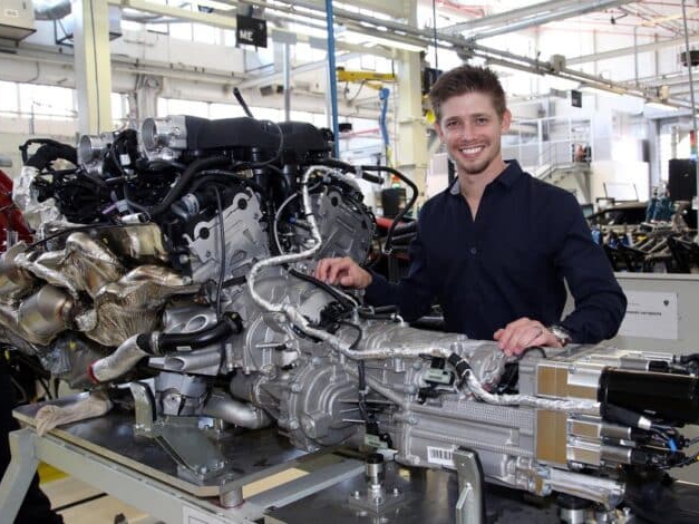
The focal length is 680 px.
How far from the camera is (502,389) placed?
1316mm

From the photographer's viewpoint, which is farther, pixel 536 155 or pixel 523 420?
pixel 536 155

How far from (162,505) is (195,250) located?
0.61 m

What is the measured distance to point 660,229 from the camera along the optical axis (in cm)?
558

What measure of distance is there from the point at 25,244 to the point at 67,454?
686mm

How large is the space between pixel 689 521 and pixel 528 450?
0.32m

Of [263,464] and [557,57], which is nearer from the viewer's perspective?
[263,464]

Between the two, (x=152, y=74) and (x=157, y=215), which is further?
(x=152, y=74)

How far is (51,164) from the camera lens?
8.28ft

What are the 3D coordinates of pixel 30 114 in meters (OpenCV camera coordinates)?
(-4.32, -2.00, 9.39)

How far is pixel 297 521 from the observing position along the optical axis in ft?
4.52

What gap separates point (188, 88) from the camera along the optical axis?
10.2 metres

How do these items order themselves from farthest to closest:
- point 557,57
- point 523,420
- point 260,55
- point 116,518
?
point 260,55
point 557,57
point 116,518
point 523,420

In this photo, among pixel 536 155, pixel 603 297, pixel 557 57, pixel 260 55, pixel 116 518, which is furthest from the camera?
pixel 536 155

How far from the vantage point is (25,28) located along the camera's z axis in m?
5.43

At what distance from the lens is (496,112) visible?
1808mm

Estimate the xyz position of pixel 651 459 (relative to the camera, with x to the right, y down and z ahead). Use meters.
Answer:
(0.50, 0.33, 1.10)

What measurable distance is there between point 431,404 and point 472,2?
12311 millimetres

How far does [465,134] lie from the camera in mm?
1817

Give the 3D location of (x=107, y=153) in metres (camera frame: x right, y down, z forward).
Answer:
(-0.72, -0.32, 2.05)

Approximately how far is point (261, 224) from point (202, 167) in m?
0.22

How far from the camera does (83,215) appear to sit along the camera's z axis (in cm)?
227

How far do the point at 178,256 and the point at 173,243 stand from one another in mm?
36
